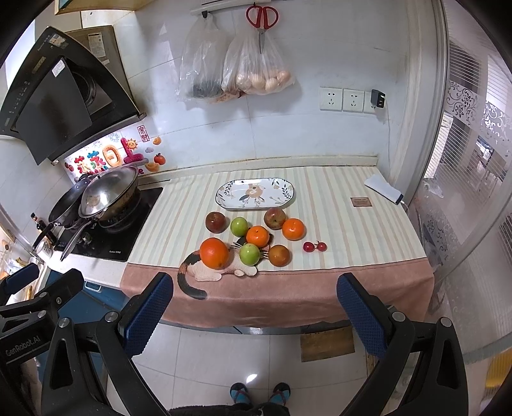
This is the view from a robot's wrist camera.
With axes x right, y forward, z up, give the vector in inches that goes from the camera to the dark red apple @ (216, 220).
-4.5, 23.4, -0.3
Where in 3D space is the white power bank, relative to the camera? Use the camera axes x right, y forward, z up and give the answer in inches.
19.3, 26.5, 5.7
